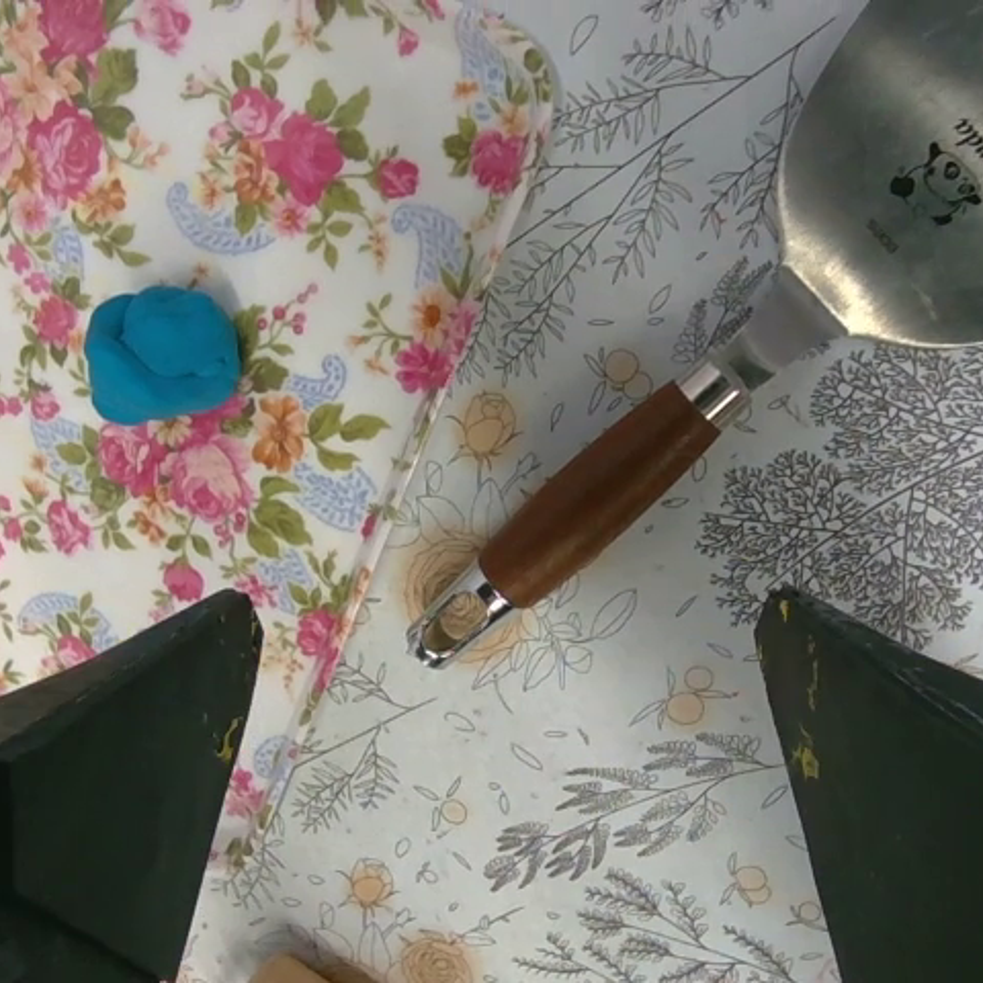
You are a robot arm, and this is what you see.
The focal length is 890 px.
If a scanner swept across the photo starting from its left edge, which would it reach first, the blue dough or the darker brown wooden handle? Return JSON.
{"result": "the blue dough"}
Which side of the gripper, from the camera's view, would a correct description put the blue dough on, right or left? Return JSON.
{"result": "left"}
